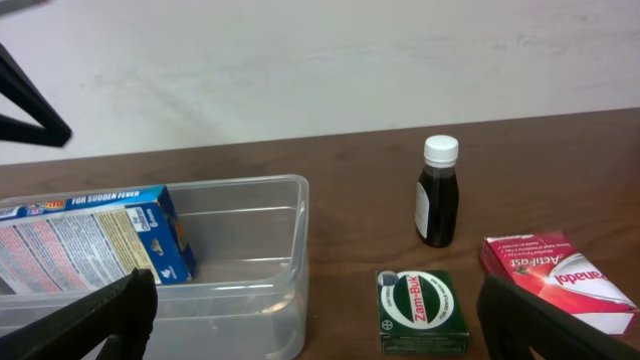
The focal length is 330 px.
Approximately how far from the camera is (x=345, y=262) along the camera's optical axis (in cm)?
33.7

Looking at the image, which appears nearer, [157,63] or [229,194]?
[229,194]

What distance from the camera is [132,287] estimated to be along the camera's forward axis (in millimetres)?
83

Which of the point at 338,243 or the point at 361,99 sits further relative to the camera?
the point at 361,99

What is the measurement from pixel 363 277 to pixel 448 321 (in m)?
0.095

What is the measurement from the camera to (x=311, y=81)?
1.820ft

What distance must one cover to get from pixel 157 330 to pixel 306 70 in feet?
1.457

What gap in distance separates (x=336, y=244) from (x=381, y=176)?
152mm

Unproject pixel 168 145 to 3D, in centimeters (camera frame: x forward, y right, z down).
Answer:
(61.8, -29.0, -6.6)

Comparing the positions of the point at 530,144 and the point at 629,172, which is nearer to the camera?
the point at 629,172

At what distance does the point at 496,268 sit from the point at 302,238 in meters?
0.175

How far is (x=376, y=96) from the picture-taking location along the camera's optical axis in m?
0.568

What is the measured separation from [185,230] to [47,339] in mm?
283

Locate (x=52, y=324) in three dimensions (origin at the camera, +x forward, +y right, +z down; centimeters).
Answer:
(6.2, -5.1, 2.8)

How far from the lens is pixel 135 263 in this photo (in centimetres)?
29.9

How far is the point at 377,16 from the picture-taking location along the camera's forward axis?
50.2 cm

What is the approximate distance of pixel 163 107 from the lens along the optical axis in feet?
1.896

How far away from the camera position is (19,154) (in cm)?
63.6

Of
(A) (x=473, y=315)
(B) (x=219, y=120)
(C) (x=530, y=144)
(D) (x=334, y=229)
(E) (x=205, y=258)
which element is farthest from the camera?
(B) (x=219, y=120)

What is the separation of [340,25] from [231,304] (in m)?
0.453

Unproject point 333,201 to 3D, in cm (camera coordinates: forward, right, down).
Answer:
(43.2, 1.7, 2.9)

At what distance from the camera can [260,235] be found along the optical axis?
0.330 metres

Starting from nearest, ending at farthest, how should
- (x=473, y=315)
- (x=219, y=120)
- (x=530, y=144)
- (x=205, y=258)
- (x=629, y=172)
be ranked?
(x=473, y=315) < (x=205, y=258) < (x=629, y=172) < (x=530, y=144) < (x=219, y=120)
